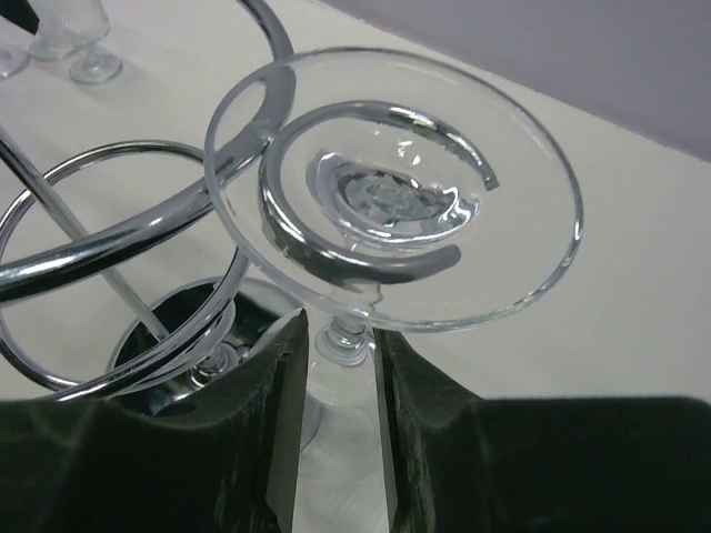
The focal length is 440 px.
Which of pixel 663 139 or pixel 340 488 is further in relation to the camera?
pixel 663 139

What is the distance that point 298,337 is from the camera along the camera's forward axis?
0.12 m

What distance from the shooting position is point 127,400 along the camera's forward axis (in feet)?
0.88

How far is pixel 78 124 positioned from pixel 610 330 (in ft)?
1.72

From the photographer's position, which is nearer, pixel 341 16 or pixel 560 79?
pixel 560 79

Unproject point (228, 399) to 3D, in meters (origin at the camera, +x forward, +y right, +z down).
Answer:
(0.081, -0.024, 0.024)

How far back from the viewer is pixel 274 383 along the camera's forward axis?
0.300 feet

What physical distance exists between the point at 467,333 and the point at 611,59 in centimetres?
32.6

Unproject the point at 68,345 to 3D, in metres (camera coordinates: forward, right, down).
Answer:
(0.304, -0.205, 0.054)

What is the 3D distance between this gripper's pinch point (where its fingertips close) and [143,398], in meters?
0.19

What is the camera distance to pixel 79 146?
41.9 cm

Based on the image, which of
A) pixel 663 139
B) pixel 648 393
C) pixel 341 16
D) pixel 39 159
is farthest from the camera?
pixel 341 16

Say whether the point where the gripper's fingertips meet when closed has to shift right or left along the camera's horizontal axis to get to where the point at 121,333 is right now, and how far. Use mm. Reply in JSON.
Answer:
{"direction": "left", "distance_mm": 164}

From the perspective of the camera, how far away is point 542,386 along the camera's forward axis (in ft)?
0.98

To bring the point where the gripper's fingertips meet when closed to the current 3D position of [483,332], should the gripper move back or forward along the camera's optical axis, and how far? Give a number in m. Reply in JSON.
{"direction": "forward", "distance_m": 0.172}

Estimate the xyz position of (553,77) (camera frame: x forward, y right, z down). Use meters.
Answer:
(0.473, 0.214, -0.210)

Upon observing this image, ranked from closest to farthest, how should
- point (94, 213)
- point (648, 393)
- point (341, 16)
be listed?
point (648, 393), point (94, 213), point (341, 16)

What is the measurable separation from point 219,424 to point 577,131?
49.3 cm

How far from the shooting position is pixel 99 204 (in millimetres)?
378

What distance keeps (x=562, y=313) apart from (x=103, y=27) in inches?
20.68

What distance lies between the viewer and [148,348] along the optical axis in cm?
29.1

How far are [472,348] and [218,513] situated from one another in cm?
27.4

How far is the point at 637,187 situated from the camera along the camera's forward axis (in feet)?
1.35

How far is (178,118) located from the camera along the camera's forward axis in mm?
447

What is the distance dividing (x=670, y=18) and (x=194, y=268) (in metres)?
0.46

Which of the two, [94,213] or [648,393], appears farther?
[94,213]

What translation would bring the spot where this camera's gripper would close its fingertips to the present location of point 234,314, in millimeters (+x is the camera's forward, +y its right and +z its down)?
(154, -80, 12)
